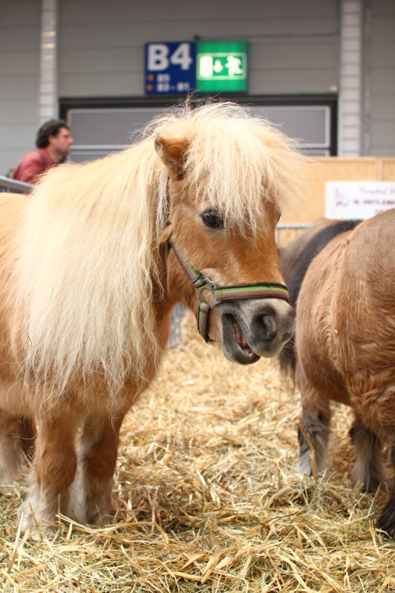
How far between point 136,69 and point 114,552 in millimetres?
8453

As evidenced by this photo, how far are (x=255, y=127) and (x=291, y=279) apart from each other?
1272 millimetres

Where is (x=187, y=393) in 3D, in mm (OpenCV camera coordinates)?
(-77, 729, 4309)

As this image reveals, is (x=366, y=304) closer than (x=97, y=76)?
Yes

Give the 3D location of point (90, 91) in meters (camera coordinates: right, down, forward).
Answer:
(-1.69, -3.25, 9.19)

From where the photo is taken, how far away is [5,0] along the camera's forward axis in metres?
9.30

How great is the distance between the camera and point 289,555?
1976 mm

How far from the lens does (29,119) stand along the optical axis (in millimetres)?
9363

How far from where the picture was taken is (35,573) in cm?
181

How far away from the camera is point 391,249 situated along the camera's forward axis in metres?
2.03

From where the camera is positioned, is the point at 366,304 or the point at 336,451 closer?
the point at 366,304

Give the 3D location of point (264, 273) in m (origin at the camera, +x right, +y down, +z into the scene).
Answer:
(0.20, -0.07, 1.73)

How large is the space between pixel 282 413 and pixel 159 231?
2.31 meters

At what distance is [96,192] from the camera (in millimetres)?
1976

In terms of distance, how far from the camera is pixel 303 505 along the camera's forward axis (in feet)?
8.33

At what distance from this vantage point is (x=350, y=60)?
8762 mm

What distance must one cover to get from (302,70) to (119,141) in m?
3.00

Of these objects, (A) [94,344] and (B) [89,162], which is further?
(B) [89,162]

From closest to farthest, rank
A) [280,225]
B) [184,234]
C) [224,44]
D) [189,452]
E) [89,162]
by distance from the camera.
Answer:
1. [184,234]
2. [89,162]
3. [189,452]
4. [280,225]
5. [224,44]

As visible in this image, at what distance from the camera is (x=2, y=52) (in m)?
9.38

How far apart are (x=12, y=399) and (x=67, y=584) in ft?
2.52

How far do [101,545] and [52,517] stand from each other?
0.73 feet

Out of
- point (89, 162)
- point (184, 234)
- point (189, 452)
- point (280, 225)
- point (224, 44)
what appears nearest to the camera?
point (184, 234)
